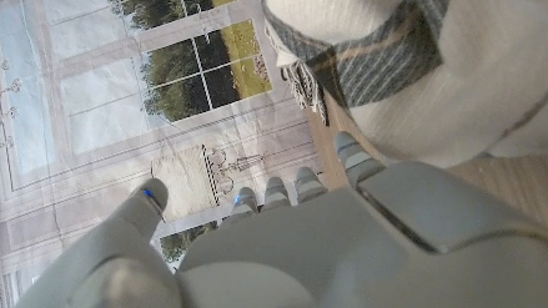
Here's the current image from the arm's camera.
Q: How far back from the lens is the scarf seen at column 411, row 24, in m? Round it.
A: about 0.14 m
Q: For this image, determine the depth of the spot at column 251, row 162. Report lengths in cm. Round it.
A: about 53 cm
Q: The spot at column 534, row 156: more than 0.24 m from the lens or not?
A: no
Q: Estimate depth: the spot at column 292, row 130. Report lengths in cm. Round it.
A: about 55 cm
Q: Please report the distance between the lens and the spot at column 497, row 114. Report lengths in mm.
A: about 122 mm
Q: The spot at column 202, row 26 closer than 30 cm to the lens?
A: no
